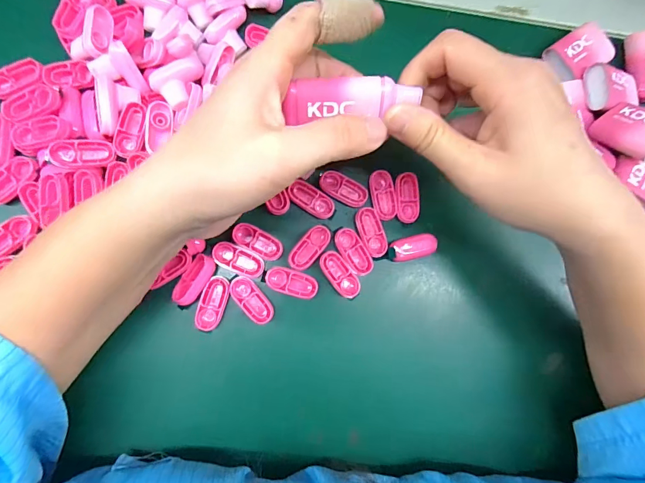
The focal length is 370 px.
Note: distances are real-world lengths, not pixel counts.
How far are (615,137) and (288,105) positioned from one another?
0.23 meters

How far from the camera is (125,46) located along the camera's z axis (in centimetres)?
22.6

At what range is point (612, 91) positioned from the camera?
262 mm

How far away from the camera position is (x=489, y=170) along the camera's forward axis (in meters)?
0.17

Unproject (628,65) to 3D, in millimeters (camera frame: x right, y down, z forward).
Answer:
(236, -135, 285)

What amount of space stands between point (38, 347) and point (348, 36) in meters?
0.20

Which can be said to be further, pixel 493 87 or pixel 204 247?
pixel 204 247

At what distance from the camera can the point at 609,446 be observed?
0.21 meters

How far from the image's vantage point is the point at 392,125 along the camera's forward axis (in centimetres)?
18.3

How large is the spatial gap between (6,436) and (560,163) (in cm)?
26.2

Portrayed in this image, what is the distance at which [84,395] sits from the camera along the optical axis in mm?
243

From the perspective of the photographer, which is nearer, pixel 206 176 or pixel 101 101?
pixel 206 176

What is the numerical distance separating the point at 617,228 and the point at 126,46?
0.932 ft

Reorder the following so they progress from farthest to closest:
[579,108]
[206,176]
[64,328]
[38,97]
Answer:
[579,108] > [38,97] > [64,328] > [206,176]

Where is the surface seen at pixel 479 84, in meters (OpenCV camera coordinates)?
(0.072, -0.072, 0.168)

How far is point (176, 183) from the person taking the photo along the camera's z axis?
0.15 meters

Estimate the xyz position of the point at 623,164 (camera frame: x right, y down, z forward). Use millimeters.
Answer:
(208, -53, 256)

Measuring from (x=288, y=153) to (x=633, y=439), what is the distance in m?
0.24

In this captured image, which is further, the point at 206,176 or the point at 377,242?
the point at 377,242

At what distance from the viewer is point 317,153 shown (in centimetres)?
15.0

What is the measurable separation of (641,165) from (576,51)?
9.6 cm

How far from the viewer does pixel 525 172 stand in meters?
0.16

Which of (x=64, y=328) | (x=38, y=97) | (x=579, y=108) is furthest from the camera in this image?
(x=579, y=108)
